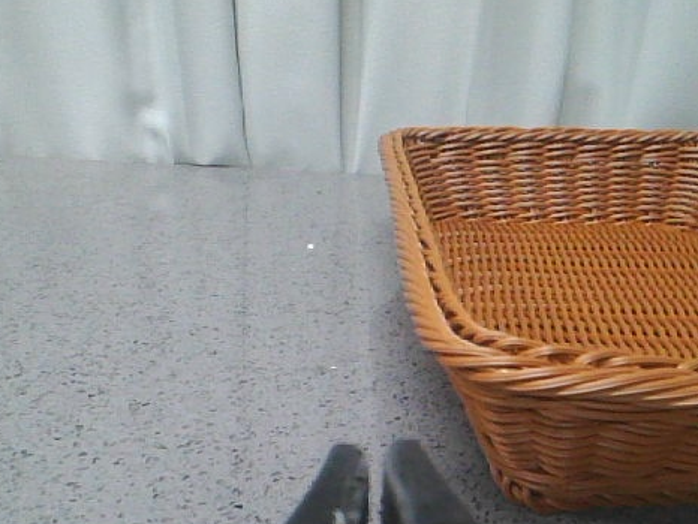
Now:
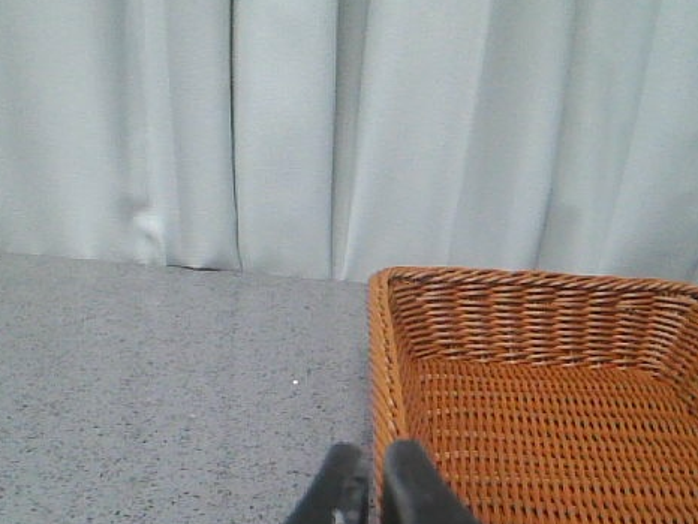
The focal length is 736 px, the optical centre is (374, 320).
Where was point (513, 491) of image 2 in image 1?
[540, 316]
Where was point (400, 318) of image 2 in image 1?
[416, 178]
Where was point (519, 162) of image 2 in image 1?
[532, 33]
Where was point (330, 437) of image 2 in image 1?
[349, 288]
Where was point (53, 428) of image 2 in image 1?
[66, 285]
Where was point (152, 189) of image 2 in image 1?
[155, 83]
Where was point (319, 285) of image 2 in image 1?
[331, 176]
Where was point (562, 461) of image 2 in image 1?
[590, 293]
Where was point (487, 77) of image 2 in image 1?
out of view
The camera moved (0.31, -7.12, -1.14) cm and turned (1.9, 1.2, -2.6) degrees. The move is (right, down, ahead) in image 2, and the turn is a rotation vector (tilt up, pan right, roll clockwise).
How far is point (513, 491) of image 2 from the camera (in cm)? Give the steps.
Same point in image 1: (540, 316)
Lens distortion: small
Corrected for the turn = (540, 316) rotated by (-1.9, -1.2, 2.6) degrees = (523, 348)
Parallax in y = 348 - 491 = -143 px
Pixels from centre = 348 - 320 = 28 px
Depth = (focal length × move down - pixels from centre × move ahead) / parallax = (736 × (-7.12) - 28 × (-1.14)) / (-143) = (-5240.32 - (-31.92)) / (-143) = -5208.4 / (-143) = 36.4 cm
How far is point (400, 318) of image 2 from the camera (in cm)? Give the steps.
Same point in image 1: (416, 178)
Lens distortion: small
Corrected for the turn = (416, 178) rotated by (-1.9, -1.2, 2.6) degrees = (406, 205)
Parallax in y = 205 - 318 = -113 px
Pixels from centre = 205 - 320 = -115 px
Depth = (focal length × move down - pixels from centre × move ahead) / parallax = (736 × (-7.12) - (-115) × (-1.14)) / (-113) = (-5240.32 - 131.1) / (-113) = -5371.42 / (-113) = 47.5 cm
